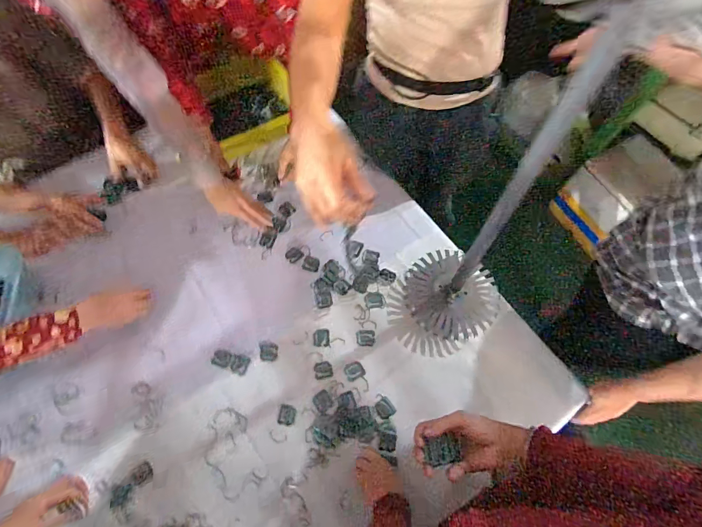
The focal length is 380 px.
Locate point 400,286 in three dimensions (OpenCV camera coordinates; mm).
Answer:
(114, 53, 875)

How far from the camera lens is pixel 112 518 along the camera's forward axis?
27.73 inches

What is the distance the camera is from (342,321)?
857mm

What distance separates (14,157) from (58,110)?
0.603ft

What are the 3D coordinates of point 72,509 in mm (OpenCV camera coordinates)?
(-500, 441, 680)

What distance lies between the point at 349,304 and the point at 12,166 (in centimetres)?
100.5

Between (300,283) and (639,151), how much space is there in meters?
1.347

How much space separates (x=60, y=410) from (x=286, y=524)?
0.537 m

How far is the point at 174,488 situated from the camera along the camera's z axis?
2.433 ft

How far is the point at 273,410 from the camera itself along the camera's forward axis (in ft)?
2.608

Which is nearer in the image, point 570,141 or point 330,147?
point 330,147

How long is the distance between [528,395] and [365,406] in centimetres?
36.1

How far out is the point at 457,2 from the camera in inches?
23.90

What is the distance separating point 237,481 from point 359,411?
10.85 inches

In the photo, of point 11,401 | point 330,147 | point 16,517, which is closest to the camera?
point 330,147

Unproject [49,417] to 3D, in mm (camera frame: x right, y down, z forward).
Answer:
(-640, 326, 804)

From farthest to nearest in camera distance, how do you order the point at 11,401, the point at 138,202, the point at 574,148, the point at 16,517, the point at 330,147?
1. the point at 574,148
2. the point at 138,202
3. the point at 11,401
4. the point at 16,517
5. the point at 330,147

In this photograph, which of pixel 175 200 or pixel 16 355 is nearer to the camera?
pixel 16 355

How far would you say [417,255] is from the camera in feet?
2.890

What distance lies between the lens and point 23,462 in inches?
29.67

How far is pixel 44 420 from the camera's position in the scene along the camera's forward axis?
31.46 inches

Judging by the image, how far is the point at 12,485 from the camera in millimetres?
734
